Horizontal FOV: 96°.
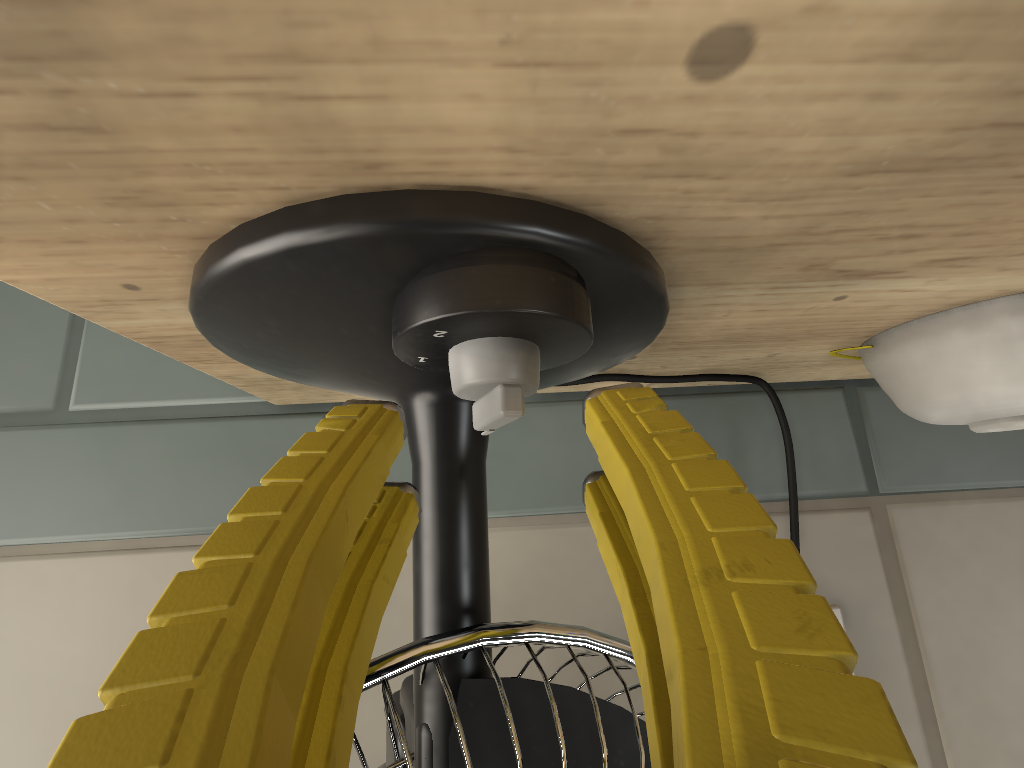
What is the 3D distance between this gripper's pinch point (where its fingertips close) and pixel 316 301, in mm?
80

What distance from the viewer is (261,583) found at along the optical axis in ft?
0.254

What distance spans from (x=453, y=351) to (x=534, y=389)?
3.0 centimetres

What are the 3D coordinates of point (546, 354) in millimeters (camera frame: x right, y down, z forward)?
(13, -11, 171)

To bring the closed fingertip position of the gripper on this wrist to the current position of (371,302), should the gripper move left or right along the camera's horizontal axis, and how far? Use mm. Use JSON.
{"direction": "left", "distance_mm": 42}

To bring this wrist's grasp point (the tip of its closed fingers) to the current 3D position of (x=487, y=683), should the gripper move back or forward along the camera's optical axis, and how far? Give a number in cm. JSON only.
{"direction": "forward", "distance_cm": 3.0}

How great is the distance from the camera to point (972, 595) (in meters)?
0.371

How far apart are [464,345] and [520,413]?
0.029 meters

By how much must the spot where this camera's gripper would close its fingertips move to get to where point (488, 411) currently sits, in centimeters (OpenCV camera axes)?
(-0.3, -1.6, 0.8)

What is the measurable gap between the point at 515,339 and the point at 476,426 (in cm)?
3.6

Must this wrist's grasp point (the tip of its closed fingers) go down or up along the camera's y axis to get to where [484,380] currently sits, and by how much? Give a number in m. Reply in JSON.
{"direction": "up", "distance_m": 0.026}

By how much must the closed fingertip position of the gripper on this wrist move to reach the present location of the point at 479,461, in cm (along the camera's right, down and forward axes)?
(-1.0, 1.0, 6.1)

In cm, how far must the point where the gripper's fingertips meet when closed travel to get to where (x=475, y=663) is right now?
9.4

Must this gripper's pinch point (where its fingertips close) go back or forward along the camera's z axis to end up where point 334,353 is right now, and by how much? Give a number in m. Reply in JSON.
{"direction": "forward", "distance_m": 0.037}

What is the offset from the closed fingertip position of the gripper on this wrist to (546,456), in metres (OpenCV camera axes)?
(0.033, 0.036, 0.242)

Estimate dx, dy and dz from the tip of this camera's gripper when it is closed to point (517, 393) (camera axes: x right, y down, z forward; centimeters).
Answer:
(0.6, -2.2, 0.1)

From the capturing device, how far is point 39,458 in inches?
14.65

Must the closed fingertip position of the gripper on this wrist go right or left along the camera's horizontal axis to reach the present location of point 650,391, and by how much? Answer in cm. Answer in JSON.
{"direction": "right", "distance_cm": 4.4}

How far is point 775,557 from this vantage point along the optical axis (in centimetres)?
7.5

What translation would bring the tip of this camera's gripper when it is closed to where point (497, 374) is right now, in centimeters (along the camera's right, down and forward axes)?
(0.0, -2.8, 0.1)
